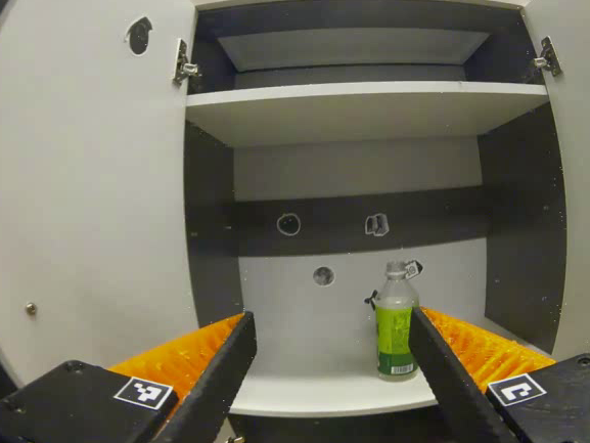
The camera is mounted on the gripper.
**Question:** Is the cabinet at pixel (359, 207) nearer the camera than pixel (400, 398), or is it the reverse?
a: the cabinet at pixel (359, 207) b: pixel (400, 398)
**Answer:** b: pixel (400, 398)

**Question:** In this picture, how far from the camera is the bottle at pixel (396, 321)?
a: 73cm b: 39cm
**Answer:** b: 39cm

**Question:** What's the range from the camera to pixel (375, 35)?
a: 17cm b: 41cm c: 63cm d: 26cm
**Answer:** b: 41cm

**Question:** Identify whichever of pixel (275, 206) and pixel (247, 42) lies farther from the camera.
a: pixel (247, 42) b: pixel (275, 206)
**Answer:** b: pixel (275, 206)

